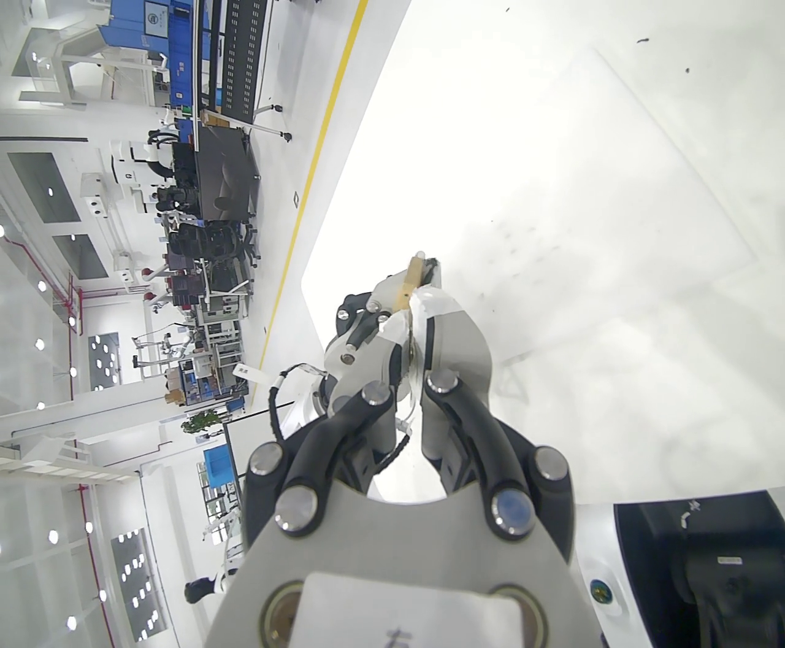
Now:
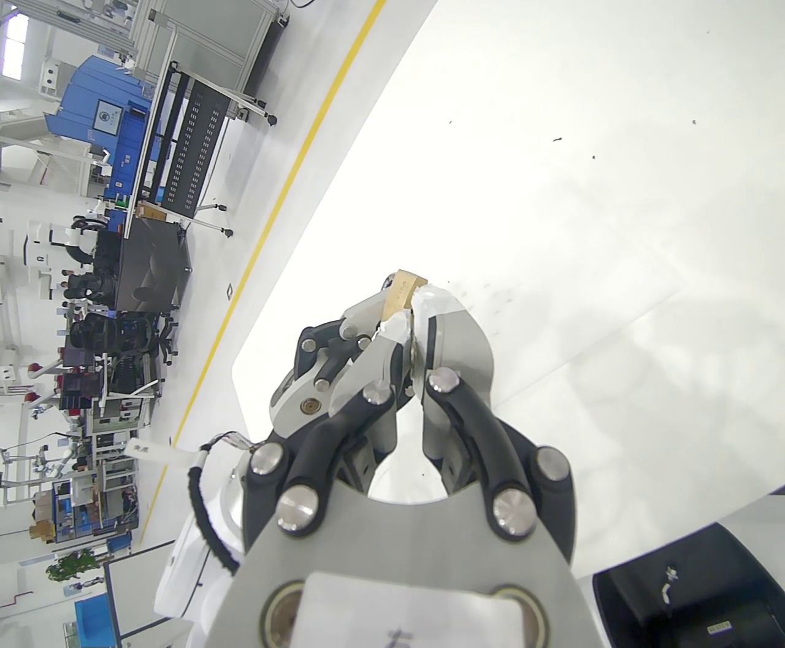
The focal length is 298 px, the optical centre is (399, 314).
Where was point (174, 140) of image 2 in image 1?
[222, 33]
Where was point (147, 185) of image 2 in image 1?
[205, 91]
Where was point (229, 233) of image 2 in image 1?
[288, 137]
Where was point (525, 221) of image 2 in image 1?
[588, 153]
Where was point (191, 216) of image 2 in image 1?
[251, 121]
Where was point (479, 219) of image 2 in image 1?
[534, 146]
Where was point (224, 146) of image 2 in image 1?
[271, 36]
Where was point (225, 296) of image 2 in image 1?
[292, 203]
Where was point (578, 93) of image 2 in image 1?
out of view
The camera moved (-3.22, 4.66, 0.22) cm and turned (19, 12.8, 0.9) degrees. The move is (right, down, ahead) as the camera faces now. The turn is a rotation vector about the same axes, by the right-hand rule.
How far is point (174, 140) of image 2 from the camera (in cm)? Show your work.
Match in image 1: (222, 33)
Lens distortion: too large to triangulate
Depth ≈ 208.2 cm
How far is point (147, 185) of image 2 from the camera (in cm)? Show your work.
Match in image 1: (205, 91)
Lens distortion: too large to triangulate
Depth ≈ 223.0 cm
